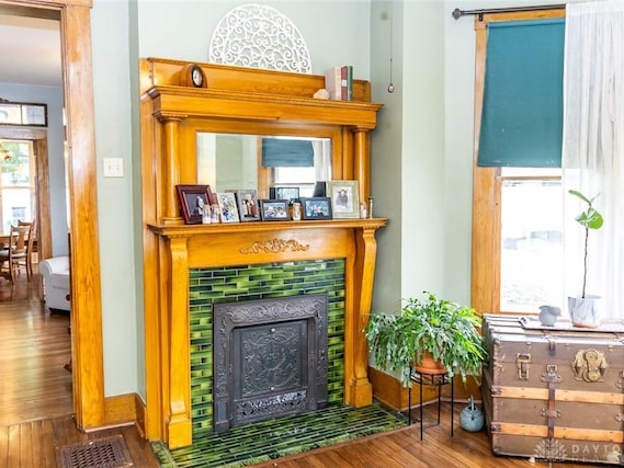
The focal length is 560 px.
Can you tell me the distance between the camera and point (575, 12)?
2967 mm

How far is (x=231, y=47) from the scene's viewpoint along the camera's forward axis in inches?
118

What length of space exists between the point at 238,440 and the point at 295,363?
0.53 meters

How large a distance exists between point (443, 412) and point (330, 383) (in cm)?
67

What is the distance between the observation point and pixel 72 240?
2852mm

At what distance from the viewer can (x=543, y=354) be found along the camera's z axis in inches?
103

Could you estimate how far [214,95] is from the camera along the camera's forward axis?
273 centimetres

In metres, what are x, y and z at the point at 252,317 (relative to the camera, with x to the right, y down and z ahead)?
(-0.32, 0.45, 3.01)

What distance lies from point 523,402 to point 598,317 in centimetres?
56

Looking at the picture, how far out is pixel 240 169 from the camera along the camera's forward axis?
301 centimetres

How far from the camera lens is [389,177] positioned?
3201mm

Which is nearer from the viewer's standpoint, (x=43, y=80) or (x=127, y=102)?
(x=127, y=102)

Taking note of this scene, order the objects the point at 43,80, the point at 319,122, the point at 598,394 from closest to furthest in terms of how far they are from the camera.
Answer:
the point at 598,394 < the point at 319,122 < the point at 43,80

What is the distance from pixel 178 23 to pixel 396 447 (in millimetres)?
2408

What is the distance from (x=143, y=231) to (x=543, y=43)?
93.7 inches

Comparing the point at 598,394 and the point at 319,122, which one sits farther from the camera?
the point at 319,122

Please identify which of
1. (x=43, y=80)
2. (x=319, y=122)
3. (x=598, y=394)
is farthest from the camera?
(x=43, y=80)

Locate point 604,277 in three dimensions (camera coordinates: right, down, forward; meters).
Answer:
(1.55, 0.23, 2.97)

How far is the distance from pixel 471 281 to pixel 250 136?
1535 mm

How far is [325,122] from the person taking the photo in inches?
121

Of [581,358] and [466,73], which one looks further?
[466,73]

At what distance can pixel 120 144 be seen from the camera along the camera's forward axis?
9.53ft

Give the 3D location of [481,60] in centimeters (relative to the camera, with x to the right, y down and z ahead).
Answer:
(97, -99, 321)
